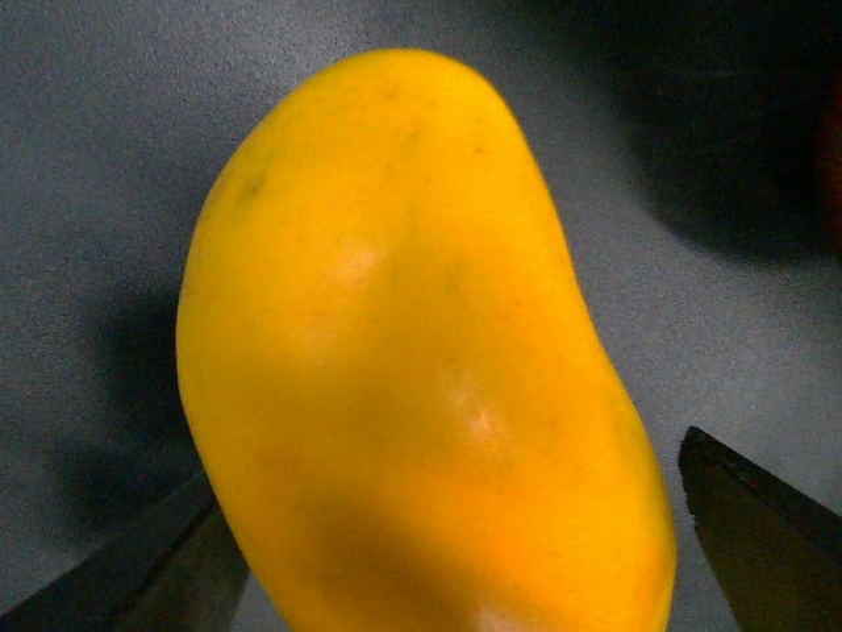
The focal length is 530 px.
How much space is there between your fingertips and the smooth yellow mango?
5 centimetres
